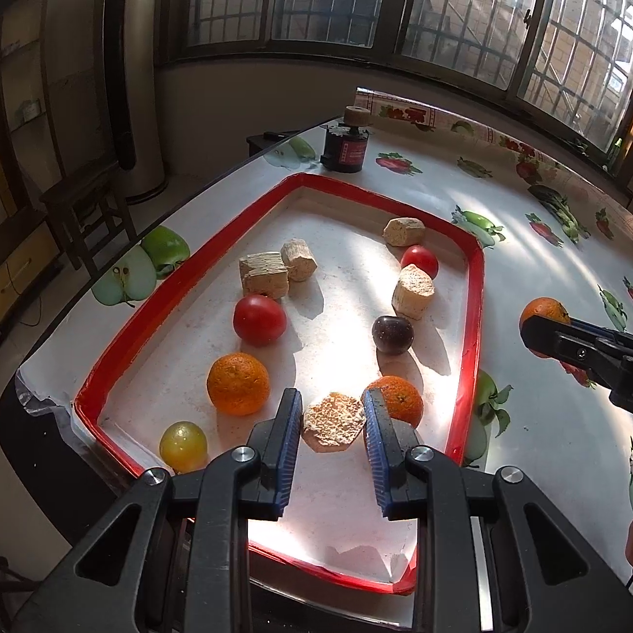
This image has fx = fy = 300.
### Does reaching the yellow-green grape at (182, 445) with the camera take a longer move than reaching the cork lid?
no

### After the wrist spins the camera 360 degrees about its viewing axis, where does the yellow-green grape at (182, 445) appear, left or right?
left

### Assuming the dark plum and the cork lid were identical in real size, which would cover fewer pixels, the dark plum or the cork lid?
the cork lid

### To push the dark plum closer to the yellow-green grape at (182, 445), which way in the camera image should the gripper shove it, right or left?
left

### Suppose the dark plum is centered in the frame; which way should the camera turn to center the orange at (239, 381) instead, left or right?
left

### From the camera's view, does putting your hand on the right side of the orange at (239, 381) and pushing move the orange at (239, 381) toward the cork lid?
no

